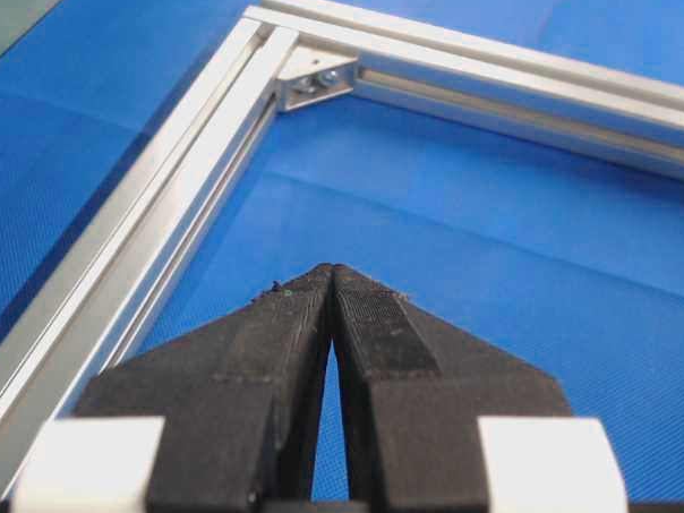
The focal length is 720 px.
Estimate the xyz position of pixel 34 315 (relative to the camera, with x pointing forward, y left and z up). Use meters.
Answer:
(0.230, 0.100, -0.019)

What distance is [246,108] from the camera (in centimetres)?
31.2

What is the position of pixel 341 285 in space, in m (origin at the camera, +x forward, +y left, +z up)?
(0.131, 0.000, -0.005)

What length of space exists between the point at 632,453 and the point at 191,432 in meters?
0.216

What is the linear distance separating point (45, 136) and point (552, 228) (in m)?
0.229

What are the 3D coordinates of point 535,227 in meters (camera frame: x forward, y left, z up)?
(0.309, -0.082, 0.013)

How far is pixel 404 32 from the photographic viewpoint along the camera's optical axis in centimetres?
35.0

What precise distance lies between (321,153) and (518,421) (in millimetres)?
268

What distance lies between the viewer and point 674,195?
0.327m

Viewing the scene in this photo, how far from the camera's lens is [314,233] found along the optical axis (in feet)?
0.980

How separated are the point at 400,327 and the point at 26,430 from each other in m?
0.153

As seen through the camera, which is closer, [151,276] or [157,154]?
[151,276]

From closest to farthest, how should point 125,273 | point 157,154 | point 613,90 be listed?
point 125,273 < point 157,154 < point 613,90

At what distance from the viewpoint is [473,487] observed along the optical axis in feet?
0.208

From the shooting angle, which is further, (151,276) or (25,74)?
(25,74)

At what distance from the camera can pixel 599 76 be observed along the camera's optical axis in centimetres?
32.9

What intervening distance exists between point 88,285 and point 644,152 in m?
0.245

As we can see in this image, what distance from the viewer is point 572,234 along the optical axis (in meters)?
0.307

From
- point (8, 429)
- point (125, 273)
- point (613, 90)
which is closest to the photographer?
point (8, 429)

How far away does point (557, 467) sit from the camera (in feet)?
0.214

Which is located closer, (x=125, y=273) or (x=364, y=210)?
(x=125, y=273)

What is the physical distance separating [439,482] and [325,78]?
0.982 feet

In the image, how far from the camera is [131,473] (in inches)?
2.52
